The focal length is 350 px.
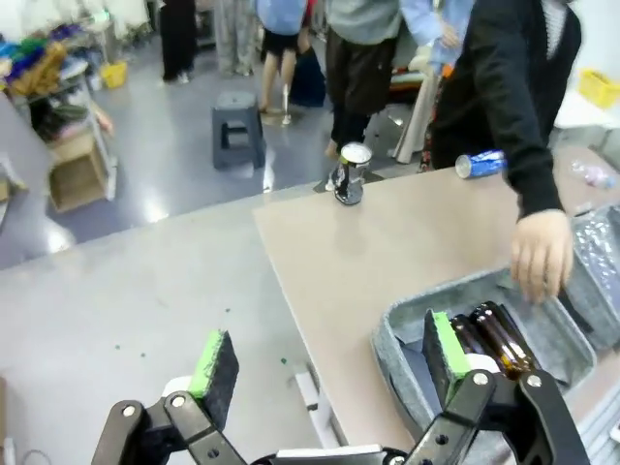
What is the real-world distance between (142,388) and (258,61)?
3160mm

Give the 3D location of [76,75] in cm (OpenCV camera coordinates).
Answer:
(-115.8, -80.2, 131.8)

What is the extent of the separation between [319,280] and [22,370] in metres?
1.549

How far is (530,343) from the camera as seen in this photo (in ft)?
1.516

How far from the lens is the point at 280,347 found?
1343mm

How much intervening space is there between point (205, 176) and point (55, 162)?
0.956 metres

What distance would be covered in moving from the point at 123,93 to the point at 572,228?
12.422ft

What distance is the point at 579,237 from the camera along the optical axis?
46.0cm

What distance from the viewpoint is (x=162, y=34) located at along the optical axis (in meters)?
2.818

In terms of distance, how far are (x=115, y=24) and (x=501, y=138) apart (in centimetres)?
509.7

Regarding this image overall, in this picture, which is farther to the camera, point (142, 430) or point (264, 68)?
point (264, 68)

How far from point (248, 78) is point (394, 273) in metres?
3.196

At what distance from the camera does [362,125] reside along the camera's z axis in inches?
67.45

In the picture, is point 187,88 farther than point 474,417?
Yes

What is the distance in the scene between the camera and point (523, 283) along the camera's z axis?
1.388 feet

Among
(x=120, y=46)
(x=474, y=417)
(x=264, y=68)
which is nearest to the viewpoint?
(x=474, y=417)

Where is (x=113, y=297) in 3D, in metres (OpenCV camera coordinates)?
(-0.919, 0.278, 1.441)

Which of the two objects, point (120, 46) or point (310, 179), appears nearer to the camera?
point (310, 179)

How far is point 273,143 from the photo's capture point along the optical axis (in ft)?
7.843

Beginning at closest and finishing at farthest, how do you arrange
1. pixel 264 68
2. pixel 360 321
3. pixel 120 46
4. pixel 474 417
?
pixel 474 417, pixel 360 321, pixel 264 68, pixel 120 46

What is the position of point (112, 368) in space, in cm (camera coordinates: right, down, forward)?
(-81.2, 53.4, 120.9)

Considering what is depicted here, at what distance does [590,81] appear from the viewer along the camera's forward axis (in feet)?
5.000

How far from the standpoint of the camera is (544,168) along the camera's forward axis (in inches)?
17.60
